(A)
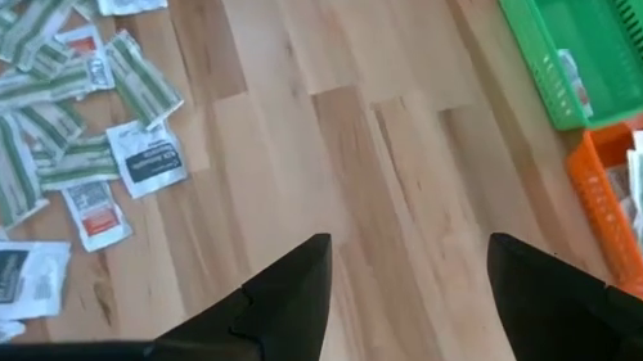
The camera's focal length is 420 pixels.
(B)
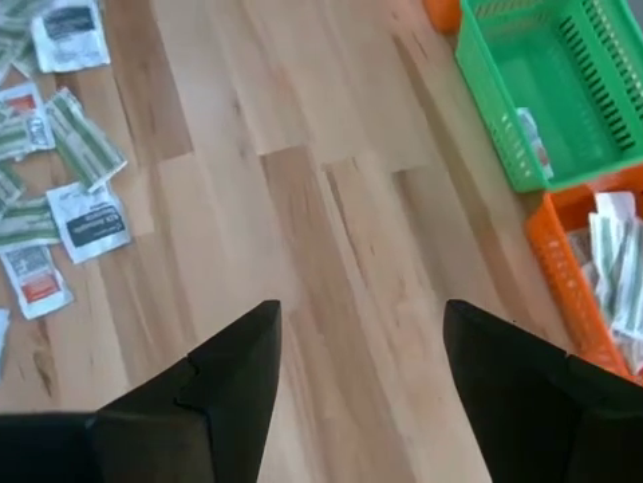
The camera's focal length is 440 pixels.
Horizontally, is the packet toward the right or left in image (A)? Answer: left
